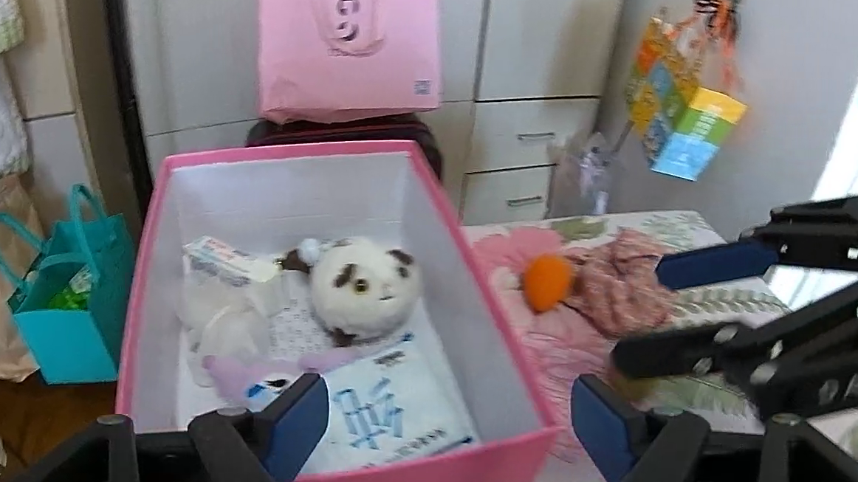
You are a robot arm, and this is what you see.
Q: With x increasing rightward, is the step dx from the image centre to the pink box located at column 259, row 198 positive?
A: no
Q: Suppose the photo fades out column by column, beginning on the left. Is the colourful gift bag located at column 66, row 308 gone before the middle of the picture?
A: yes
Q: Suppose a half-photo thumbnail must include the part of the pink box located at column 259, row 198. Which half, right or left, should it show?
A: left
